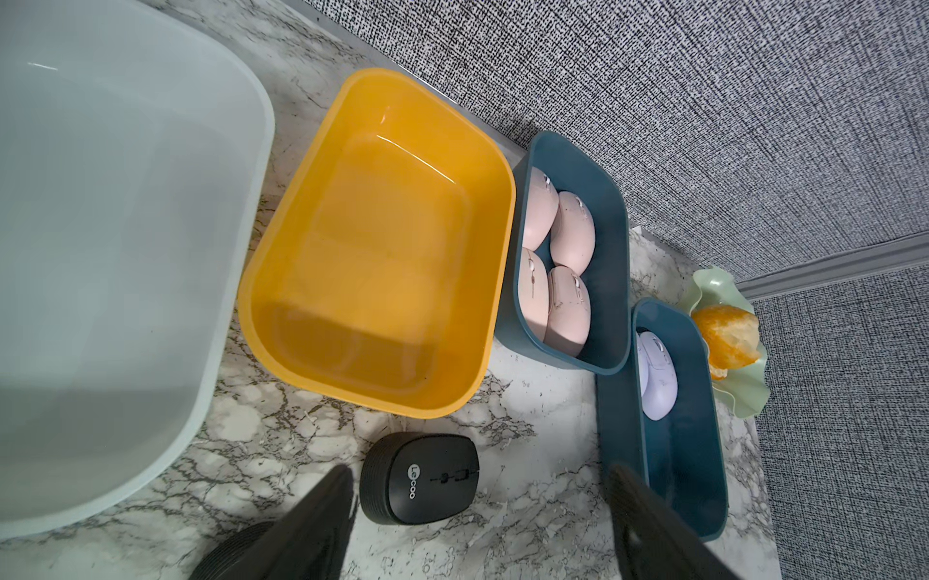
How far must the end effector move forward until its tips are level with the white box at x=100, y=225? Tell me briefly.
12.9 centimetres or so.

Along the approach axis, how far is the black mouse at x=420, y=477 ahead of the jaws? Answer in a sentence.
The black mouse at x=420, y=477 is 8.8 centimetres ahead.

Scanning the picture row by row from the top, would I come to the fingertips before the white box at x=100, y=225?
No.

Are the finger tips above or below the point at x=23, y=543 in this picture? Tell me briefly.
In the picture, the finger tips are above the point at x=23, y=543.

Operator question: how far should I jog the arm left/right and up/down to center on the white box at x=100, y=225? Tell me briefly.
About 22.3 centimetres to the left and 3.6 centimetres up.

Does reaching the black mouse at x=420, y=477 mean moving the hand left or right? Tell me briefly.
Going by the photo, left.

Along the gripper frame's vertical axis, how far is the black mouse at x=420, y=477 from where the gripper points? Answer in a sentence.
The up/down move of the end effector in its own frame that lines it up with the black mouse at x=420, y=477 is 12.3 centimetres down.

